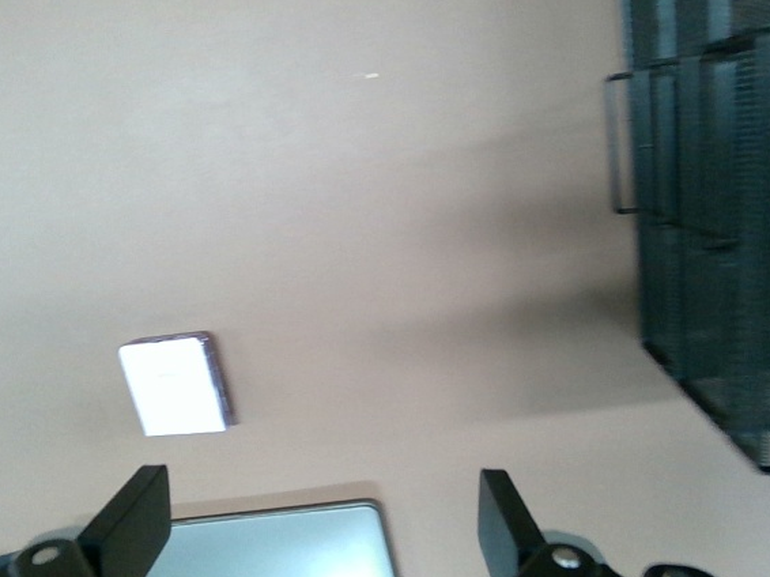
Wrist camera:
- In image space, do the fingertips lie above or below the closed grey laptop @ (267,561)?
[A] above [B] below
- A
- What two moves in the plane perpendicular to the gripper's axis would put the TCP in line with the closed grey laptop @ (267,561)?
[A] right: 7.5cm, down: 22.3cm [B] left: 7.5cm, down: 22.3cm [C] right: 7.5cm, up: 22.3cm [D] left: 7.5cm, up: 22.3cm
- B
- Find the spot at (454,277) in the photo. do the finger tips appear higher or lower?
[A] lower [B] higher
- A
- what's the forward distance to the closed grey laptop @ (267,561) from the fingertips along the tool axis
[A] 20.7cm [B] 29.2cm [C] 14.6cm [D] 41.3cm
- B
